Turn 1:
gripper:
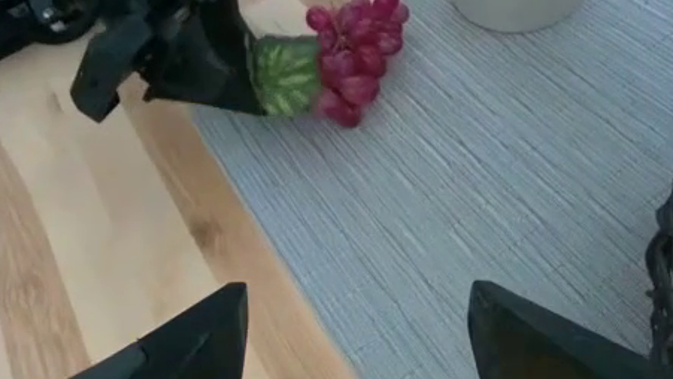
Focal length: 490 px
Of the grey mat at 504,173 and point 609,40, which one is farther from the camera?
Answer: I think point 609,40.
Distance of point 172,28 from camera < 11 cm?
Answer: No.
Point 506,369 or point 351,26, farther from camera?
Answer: I'd go with point 351,26.
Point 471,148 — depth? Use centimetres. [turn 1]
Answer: I'd say 31.9 cm.
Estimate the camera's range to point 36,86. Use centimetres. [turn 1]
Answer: I'd say 41.7 cm.
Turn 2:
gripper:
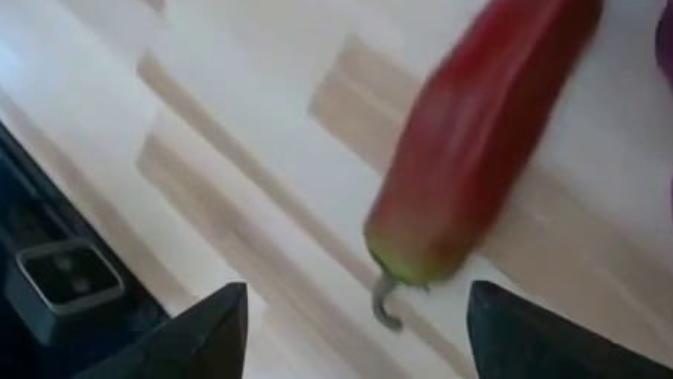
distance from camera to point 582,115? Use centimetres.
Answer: Somewhere near 16.3 cm.
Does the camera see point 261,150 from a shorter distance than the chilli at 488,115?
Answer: No.
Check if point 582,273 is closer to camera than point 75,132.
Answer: Yes.
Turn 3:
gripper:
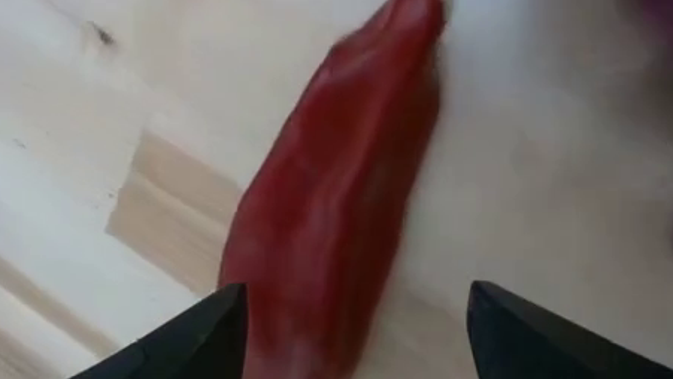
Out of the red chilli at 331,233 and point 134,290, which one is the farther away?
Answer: Farther: point 134,290
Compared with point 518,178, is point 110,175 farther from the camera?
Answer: Yes.
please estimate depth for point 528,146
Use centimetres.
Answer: Depth: 11.9 cm.
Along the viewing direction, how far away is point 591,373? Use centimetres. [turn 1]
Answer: Maybe 6.5 cm.
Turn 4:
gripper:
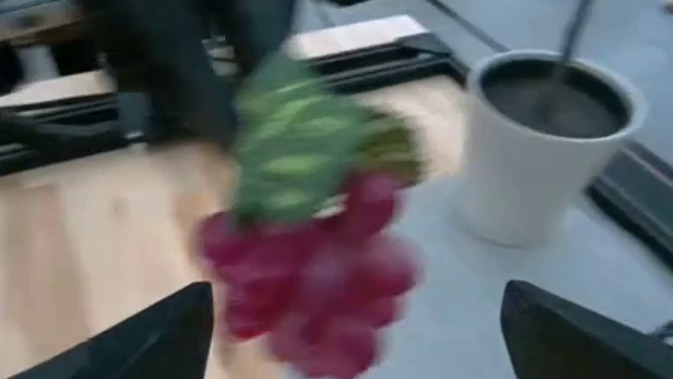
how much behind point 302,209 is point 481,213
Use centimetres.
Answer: The gap is 32.9 cm.
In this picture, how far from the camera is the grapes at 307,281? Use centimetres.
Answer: Roughly 12.9 cm from the viewpoint.
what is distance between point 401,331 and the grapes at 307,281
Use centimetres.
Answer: Approximately 28.3 cm.
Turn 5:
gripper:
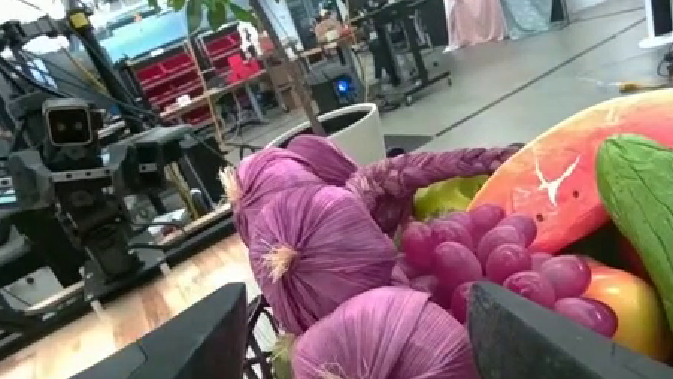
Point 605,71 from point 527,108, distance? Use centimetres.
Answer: I'd say 60.6 cm.
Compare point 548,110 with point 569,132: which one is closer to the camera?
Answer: It's point 569,132.
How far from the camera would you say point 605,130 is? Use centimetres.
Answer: Roughly 25.9 cm.
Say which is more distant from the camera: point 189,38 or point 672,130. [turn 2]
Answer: Looks like point 189,38.
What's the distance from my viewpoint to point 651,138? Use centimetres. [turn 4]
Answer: Its depth is about 208.3 cm.
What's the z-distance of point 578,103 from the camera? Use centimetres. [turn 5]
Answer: 291.7 cm, roughly.
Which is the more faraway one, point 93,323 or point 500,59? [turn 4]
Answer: Point 500,59, it's more distant.
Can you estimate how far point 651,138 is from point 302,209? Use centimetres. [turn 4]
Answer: About 236.7 cm, straight-line.
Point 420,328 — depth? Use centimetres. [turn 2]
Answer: It's roughly 19.7 cm from the lens.
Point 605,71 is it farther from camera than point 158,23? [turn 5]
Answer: No.
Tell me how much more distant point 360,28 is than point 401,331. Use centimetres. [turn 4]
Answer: It's 36.2 cm deeper.
